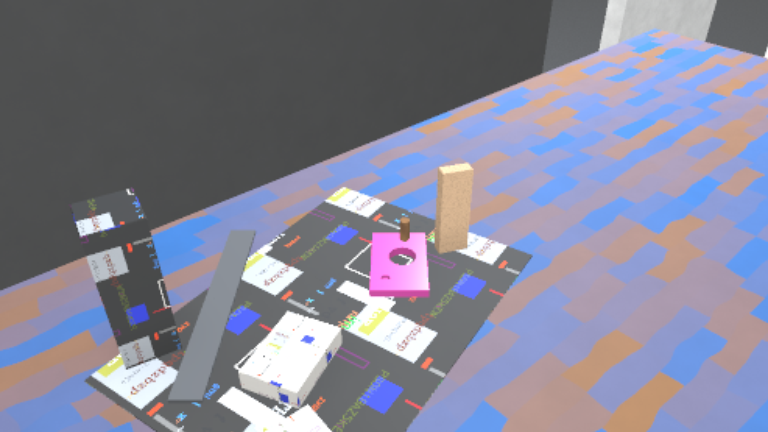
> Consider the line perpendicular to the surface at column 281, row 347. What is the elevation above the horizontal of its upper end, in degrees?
90
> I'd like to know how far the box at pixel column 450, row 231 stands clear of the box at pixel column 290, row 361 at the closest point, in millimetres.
160
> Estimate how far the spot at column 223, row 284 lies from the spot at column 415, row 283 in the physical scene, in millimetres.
191
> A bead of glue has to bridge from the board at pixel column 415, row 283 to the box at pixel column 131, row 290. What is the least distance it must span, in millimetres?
177
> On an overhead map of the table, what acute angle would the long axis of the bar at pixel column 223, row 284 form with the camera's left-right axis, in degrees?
89
